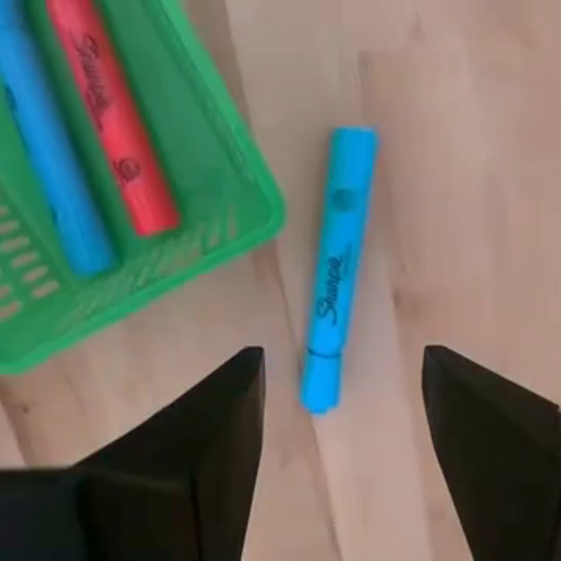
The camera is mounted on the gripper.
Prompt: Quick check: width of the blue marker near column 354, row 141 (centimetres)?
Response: About 1.7 cm.

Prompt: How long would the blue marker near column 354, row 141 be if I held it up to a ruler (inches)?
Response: Somewhere around 4.9 in.

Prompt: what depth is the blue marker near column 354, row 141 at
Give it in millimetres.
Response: Roughly 200 mm from the viewpoint.

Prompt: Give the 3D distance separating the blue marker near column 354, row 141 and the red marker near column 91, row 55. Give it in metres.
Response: I get 0.103 m.

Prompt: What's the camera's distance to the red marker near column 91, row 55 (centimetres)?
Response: Roughly 18.2 cm.

